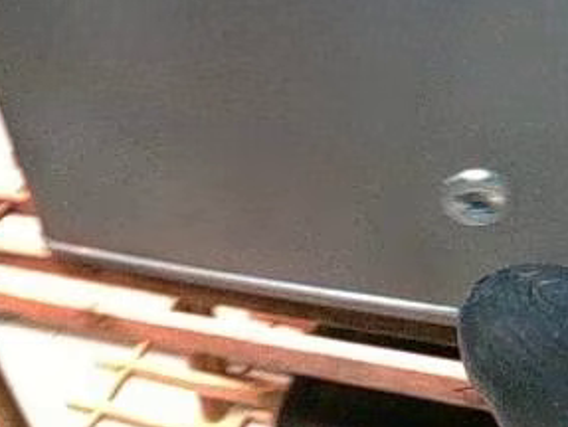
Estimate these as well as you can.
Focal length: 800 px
Could you estimate how far point (327,350) is from the camera in m? Answer in a sentence.
Seen from the camera, point (327,350) lies at a depth of 0.316 metres.
Which would the camera see as farther away: point (517,212) or point (323,372)? Answer in a sentence.
Between point (517,212) and point (323,372), the one lying at greater depth is point (323,372).
Looking at this photo, what's the depth of point (52,72) in m? Answer in a sentence.
The depth of point (52,72) is 0.294 metres.
how far away is point (183,283) from the camera in this shot
(in m) Answer in a sentence.
The distance from the camera to point (183,283) comes out to 0.336 metres.
Checking: how far is point (485,240) from my camera right now in m? Answer in a sentence.
The depth of point (485,240) is 0.267 metres.
